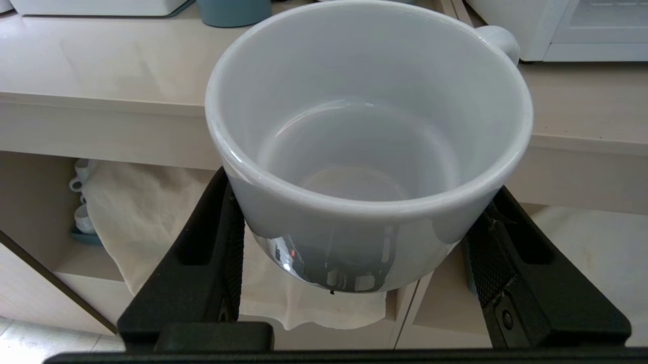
desk pixel: (102,66)
viewer distance to the point at (573,180): 34.2 cm
